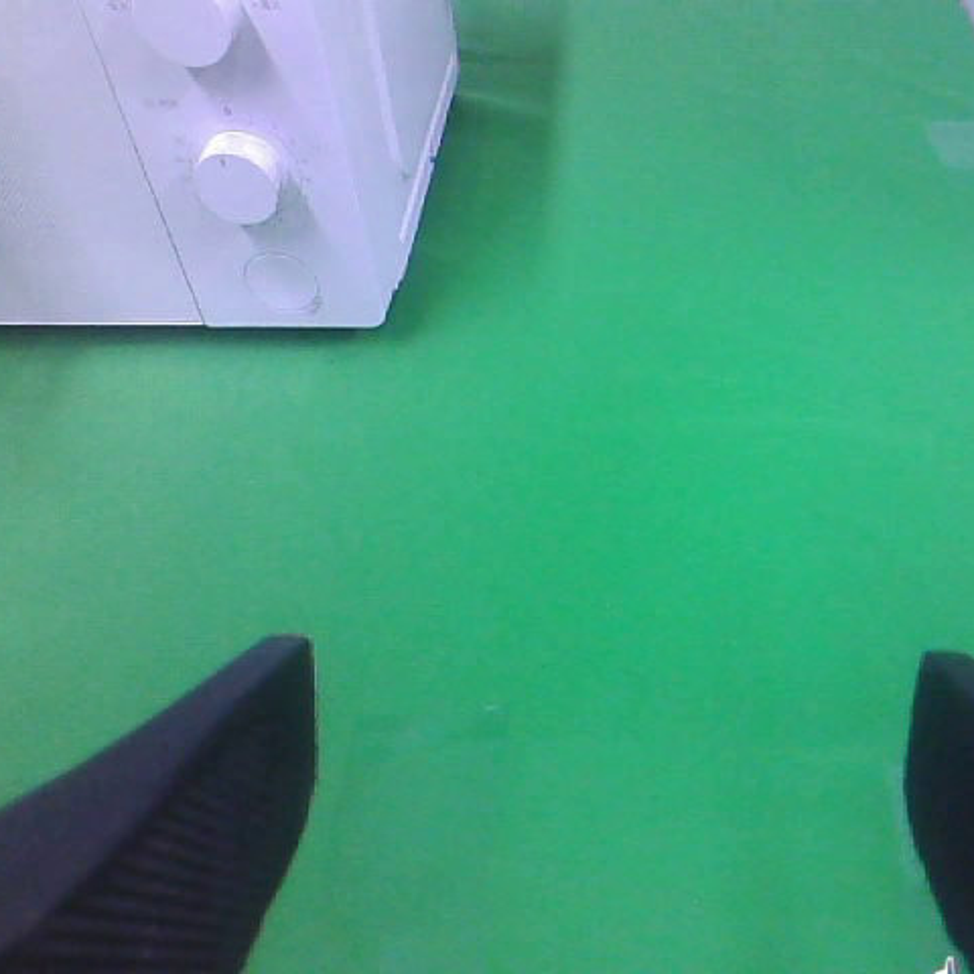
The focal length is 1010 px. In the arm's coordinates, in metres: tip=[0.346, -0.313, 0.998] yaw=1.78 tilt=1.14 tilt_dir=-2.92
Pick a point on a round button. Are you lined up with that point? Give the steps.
Round button: pixel (238, 171)
Where the gripper would land if lowered straight down: below the image
Error right in the image ≈ -0.160 m
Error up in the image ≈ 0.327 m
Image right, in the arm's axes = (cos(yaw), sin(yaw)) = (cos(1.78), sin(1.78)) = (-0.208, 0.978)
Image up, in the arm's axes = (-sin(yaw), cos(yaw)) = (-0.978, -0.208)
Move = error right × image right + error up × image up = -0.160 × (-0.208, 0.978) + 0.327 × (-0.978, -0.208) = (-0.287, -0.224) m
New position = tip + move = (0.346, -0.313) + (-0.287, -0.224) = (0.059, -0.537) m
Length of the move = √((-0.287)² + (-0.224)²) = 0.364 m
Lined up (within 0.02 m)? 0.364 ≥ 0.02, so no
